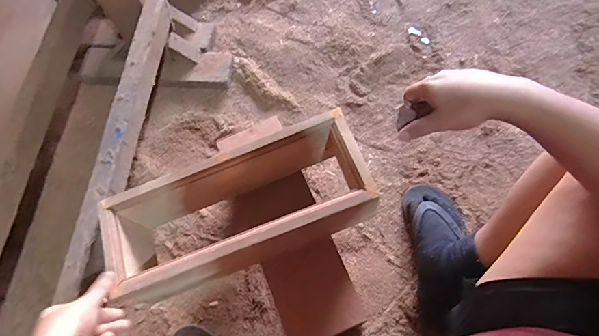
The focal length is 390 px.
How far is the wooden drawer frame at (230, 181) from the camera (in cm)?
60.6
